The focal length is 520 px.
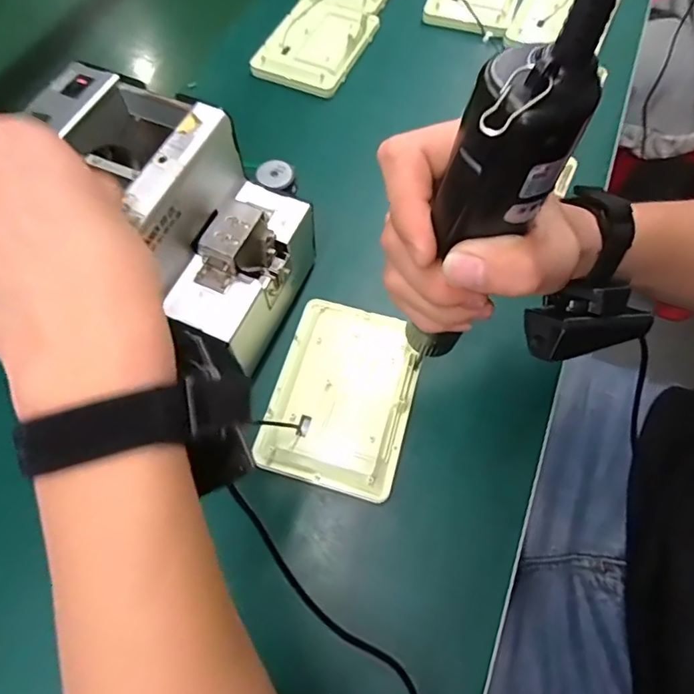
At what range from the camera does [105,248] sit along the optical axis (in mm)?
201

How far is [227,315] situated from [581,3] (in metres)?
0.259

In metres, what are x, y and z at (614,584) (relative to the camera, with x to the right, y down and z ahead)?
(0.220, 0.193, 0.449)

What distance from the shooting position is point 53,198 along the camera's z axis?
0.658 feet

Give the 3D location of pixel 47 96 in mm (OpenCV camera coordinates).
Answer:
(-195, -163, 318)

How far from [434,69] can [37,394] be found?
1.769 feet

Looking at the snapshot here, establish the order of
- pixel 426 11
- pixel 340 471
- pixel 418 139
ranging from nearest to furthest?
pixel 418 139
pixel 340 471
pixel 426 11

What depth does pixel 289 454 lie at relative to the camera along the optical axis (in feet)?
1.205

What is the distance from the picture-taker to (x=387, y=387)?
1.256 ft

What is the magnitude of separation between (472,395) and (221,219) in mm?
251

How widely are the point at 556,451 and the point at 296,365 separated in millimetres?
300

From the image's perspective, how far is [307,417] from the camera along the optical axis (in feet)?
1.232

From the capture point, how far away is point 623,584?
1.470 ft

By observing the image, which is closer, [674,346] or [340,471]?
[340,471]

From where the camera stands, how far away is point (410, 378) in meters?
0.387

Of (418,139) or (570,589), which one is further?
(570,589)

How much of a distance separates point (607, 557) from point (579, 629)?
6.2 centimetres

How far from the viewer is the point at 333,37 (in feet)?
1.738

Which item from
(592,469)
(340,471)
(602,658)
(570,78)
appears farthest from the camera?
(592,469)

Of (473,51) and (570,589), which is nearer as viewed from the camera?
(570,589)

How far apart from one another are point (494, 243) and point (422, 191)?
3.4 centimetres

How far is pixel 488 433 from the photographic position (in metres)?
0.436

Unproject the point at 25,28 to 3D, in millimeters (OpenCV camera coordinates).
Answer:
(-396, -392, 592)
